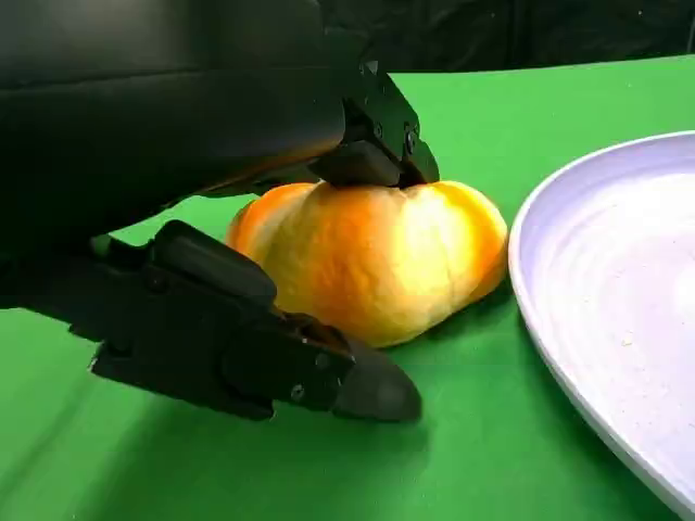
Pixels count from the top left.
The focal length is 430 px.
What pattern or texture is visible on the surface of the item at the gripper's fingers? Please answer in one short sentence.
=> It has a lobed surface with mottled patches of orange and pale yellow.
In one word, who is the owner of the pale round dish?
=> Unknown.
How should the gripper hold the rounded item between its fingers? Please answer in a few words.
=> Gently, without squeezing hard.
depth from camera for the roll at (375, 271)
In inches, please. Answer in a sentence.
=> That's 4.8 in.
